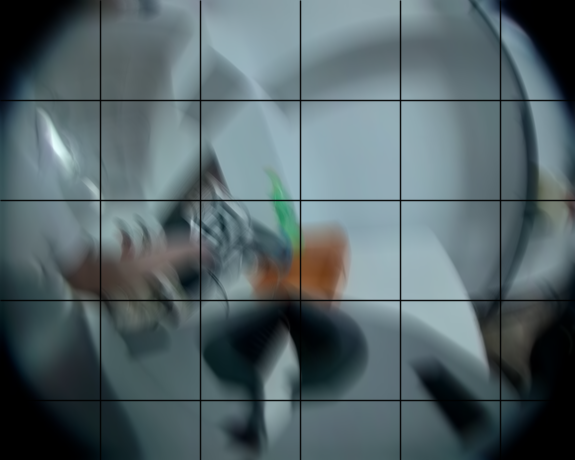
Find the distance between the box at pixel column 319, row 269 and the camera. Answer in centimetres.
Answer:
about 38.0 centimetres
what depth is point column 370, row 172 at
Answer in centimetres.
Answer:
about 50.4 centimetres
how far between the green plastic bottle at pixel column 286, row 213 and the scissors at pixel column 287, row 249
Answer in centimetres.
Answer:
about 15.5 centimetres
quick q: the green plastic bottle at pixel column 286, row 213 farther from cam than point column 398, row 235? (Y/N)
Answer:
N
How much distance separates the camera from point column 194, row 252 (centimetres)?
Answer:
about 20.5 centimetres
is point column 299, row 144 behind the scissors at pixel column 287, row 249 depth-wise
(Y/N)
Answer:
Y
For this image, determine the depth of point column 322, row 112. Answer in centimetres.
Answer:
about 47.7 centimetres
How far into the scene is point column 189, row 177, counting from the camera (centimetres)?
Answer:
about 110.5 centimetres
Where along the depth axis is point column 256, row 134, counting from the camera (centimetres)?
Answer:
about 49.3 centimetres
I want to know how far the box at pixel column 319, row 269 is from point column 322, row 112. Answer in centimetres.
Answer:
about 63.7 centimetres
